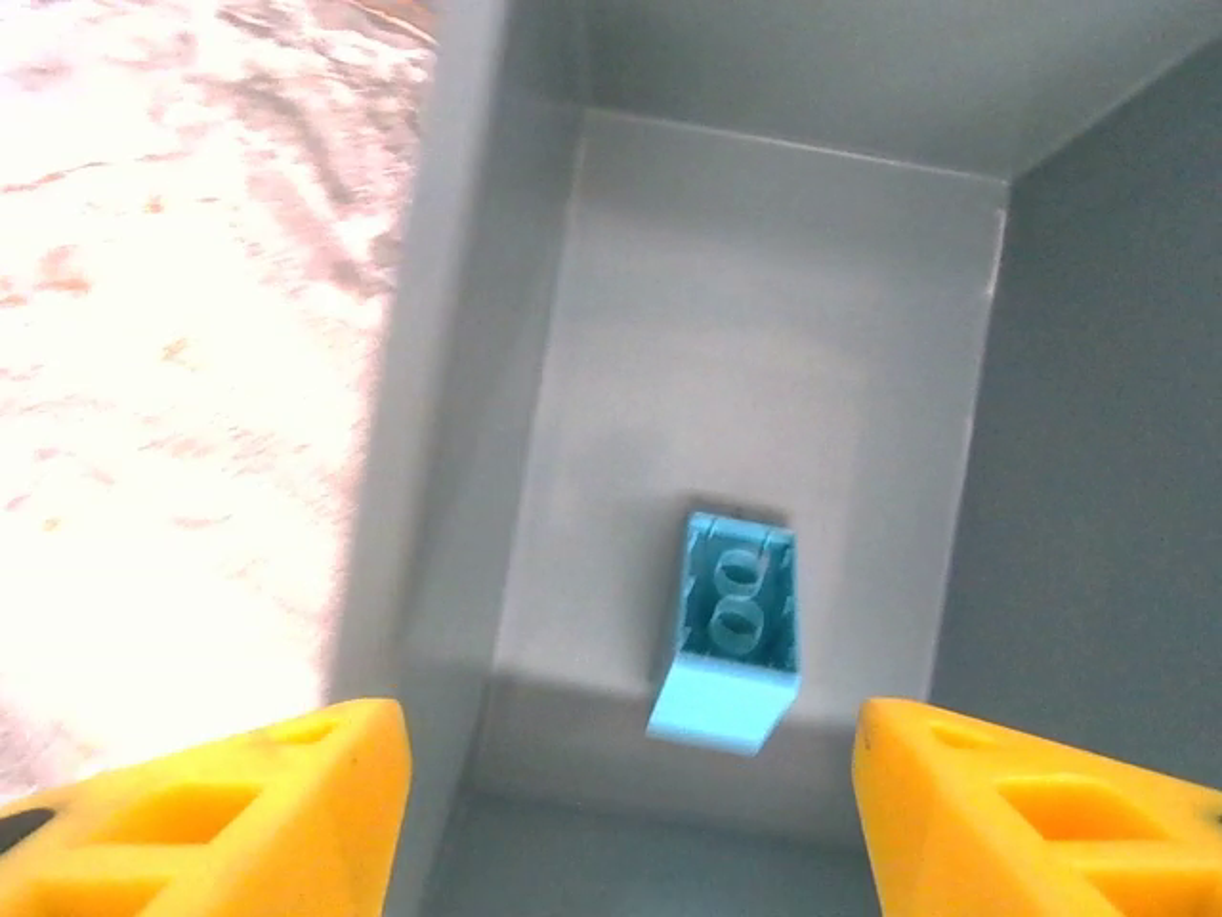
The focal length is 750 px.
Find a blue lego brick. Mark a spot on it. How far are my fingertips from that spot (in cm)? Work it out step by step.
Where the fingertips would meet: at (630, 741), depth ≈ 9.3 cm
Blue lego brick: at (732, 679), depth ≈ 18.1 cm
Ahead = object depth - fingertip depth = 18.1 - 9.3 = 8.8 cm
Right of the fingertips ≈ 2.6 cm
Down from the fingertips ≈ 1.8 cm
Distance = √(ahead² + right² + down²) = √(8.8² + 2.6² + 1.8²) = 9.4 cm
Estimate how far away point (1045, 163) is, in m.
0.204
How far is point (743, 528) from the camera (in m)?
0.210
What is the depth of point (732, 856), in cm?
20.4
